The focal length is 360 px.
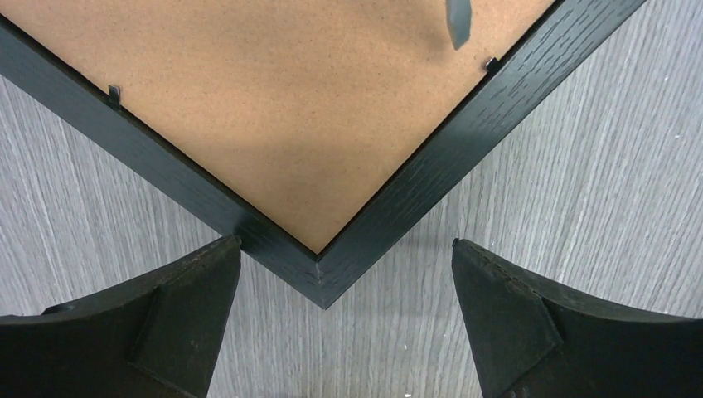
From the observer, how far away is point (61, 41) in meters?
0.132

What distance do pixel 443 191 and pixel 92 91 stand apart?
0.455ft

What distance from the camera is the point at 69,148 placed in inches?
6.75

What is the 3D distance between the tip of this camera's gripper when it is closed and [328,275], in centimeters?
1.5

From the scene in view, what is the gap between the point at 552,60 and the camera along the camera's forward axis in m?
0.112

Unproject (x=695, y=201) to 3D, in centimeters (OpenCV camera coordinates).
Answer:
(14.2, 0.0, 14.6)

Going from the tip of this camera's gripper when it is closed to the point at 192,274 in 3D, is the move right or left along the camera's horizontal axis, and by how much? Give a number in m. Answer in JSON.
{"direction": "left", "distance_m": 0.044}

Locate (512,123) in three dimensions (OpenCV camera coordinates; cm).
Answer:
(5.4, -2.6, 12.0)

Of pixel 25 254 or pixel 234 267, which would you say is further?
pixel 25 254

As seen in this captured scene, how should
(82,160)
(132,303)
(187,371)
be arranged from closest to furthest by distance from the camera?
(132,303)
(187,371)
(82,160)

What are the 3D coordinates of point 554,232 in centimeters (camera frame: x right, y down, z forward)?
(9.0, 1.4, 15.8)

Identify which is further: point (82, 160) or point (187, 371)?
point (82, 160)

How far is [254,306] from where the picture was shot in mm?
194

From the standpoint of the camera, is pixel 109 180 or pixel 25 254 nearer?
pixel 109 180

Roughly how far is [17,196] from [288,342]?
0.163 metres

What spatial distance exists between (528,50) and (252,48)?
0.092 meters

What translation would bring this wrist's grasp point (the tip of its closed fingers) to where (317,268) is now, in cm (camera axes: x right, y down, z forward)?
(-1.2, 1.0, 0.1)

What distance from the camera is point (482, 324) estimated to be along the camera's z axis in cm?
11.5

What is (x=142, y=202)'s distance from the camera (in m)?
0.178

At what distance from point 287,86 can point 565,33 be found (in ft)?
0.301

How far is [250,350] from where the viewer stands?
0.207 m

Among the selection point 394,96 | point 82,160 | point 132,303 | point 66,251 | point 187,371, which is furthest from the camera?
point 66,251

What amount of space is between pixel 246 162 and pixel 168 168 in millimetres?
32

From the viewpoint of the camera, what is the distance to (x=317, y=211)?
0.146 meters

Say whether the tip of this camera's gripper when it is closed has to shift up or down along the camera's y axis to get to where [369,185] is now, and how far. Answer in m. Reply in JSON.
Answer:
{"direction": "up", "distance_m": 0.024}

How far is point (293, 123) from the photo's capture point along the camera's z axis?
0.133 metres

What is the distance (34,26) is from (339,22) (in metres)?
0.114
